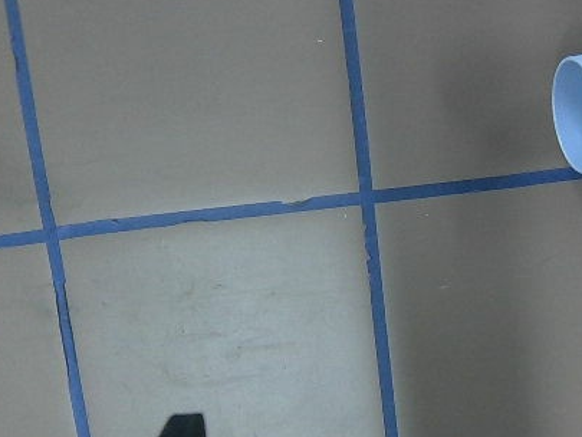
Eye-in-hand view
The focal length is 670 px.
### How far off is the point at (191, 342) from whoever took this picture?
52.3 cm

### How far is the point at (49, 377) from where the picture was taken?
53.7 cm

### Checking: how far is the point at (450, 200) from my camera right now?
49.4 cm

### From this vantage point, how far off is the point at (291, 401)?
51.8 cm

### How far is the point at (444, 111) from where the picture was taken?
49.0 cm

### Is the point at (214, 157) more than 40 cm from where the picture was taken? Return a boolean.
true

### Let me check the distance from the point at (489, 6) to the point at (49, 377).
43.4 cm

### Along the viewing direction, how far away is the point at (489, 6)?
48.2 cm

